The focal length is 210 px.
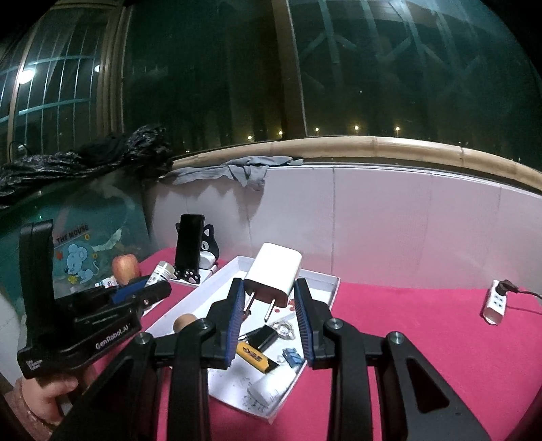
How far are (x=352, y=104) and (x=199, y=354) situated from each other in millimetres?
613

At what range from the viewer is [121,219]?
1.649 feet

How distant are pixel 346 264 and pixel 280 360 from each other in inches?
9.76

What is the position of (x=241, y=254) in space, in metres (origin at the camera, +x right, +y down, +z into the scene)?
(-0.072, 0.065, 0.536)

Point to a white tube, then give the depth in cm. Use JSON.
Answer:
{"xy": [267, 387], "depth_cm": 20.5}

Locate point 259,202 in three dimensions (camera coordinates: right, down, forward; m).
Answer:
(-0.020, -0.060, 0.460)

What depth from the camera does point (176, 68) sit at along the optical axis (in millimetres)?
605

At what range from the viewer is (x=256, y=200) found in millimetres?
461

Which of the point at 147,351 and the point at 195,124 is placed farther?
the point at 195,124

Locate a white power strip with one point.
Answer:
(495, 301)

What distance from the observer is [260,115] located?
1.825 feet

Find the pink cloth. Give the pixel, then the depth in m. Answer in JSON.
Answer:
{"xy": [423, 339], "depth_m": 0.248}

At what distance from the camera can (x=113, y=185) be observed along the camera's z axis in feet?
1.51

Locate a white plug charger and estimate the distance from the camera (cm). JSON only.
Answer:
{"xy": [273, 269], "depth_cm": 11.9}

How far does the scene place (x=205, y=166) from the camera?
1.664 ft

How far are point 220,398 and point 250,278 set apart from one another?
0.701ft

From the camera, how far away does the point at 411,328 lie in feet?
0.91

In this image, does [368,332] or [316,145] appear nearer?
[368,332]

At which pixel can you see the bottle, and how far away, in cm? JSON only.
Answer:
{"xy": [159, 272], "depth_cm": 19.6}

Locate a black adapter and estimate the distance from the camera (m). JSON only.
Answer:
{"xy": [262, 336], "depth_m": 0.301}

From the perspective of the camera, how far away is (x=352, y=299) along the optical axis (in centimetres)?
38.5

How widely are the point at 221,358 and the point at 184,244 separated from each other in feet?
1.54

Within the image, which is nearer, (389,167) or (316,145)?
(389,167)
